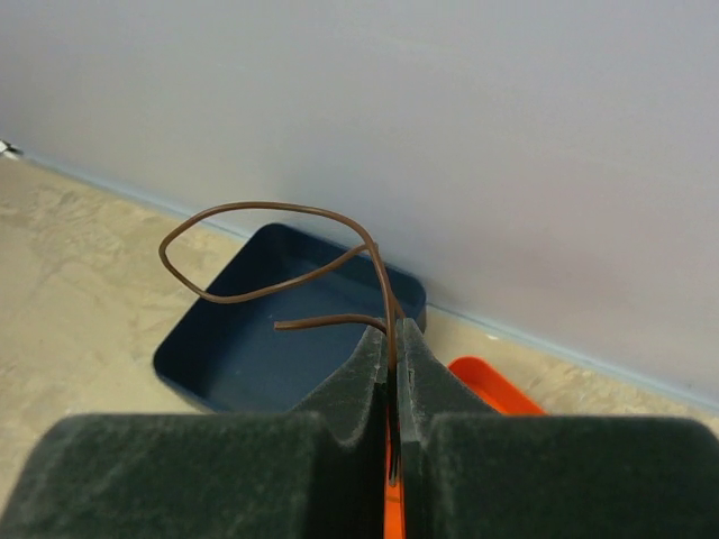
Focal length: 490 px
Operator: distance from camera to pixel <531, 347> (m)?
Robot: About 0.45 m
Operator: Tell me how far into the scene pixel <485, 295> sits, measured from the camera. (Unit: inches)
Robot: About 17 in
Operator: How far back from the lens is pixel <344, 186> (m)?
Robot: About 0.41 m
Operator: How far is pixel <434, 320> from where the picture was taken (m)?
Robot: About 0.48 m
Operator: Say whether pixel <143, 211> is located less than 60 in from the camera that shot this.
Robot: Yep
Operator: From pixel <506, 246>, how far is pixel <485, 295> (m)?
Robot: About 0.08 m
